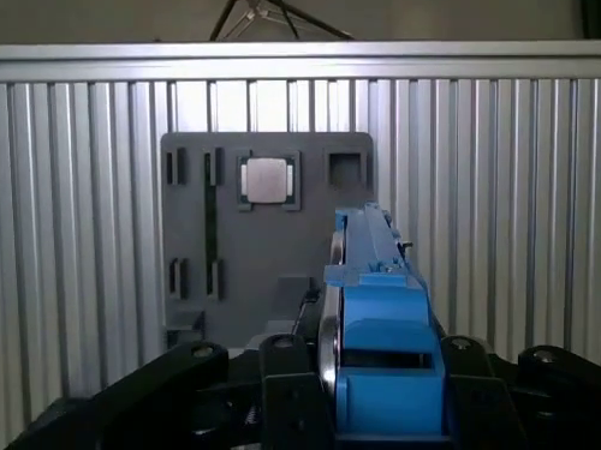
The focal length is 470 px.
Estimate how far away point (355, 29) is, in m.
1.229
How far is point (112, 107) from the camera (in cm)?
46.3
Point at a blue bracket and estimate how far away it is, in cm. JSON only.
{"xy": [388, 317], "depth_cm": 10.0}
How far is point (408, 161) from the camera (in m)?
0.469
